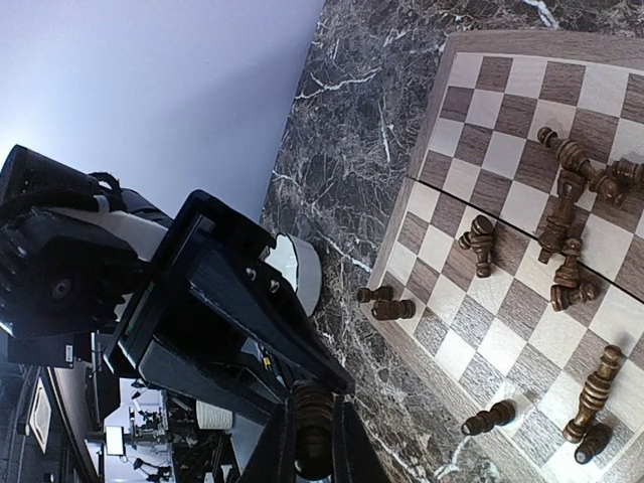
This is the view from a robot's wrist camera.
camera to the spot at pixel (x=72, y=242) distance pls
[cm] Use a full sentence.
The spot at pixel (x=72, y=242) appears at a camera distance of 8.0 cm.
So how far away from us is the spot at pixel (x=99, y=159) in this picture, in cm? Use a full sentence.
In this image, the depth of the spot at pixel (x=99, y=159) is roughly 61.3 cm.
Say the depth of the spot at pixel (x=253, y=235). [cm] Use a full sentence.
The distance between the lens and the spot at pixel (x=253, y=235) is 17.6 cm.
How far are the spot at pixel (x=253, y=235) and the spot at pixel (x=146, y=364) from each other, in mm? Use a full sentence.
From the spot at pixel (x=253, y=235) to the spot at pixel (x=146, y=364) it is 83 mm.
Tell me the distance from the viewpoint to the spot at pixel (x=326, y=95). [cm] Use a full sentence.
From the viewpoint of this photo, the spot at pixel (x=326, y=95) is 52.7 cm away.
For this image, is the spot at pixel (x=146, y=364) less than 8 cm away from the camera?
Nope.
